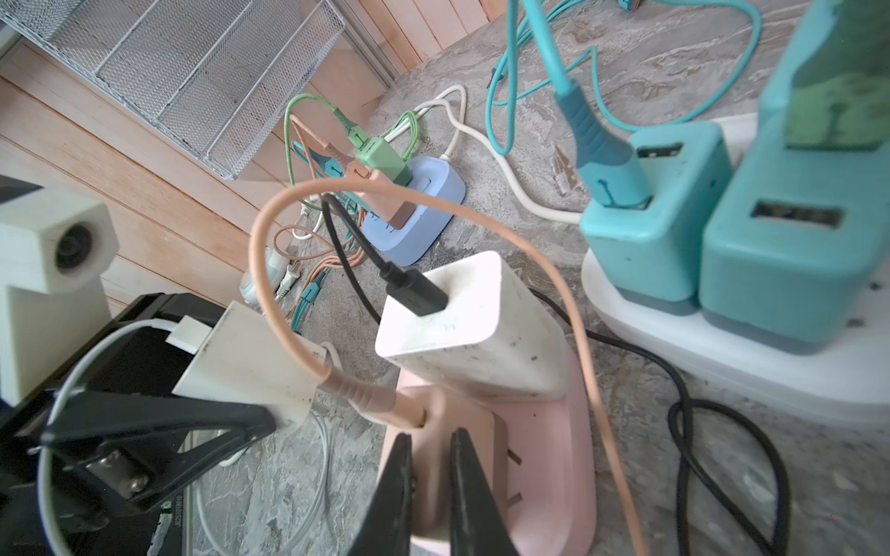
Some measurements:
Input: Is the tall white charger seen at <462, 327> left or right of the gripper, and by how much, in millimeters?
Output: Right by 14 mm
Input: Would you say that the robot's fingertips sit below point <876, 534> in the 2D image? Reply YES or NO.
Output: NO
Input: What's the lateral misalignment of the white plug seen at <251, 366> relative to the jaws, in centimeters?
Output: Left by 8.2 cm
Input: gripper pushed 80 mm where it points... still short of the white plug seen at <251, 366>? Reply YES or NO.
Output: NO
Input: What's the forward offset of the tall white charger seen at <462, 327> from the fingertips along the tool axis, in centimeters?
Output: 1.8 cm
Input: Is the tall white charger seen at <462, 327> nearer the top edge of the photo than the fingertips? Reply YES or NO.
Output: YES
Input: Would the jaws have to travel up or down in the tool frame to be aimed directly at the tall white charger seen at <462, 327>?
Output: Up
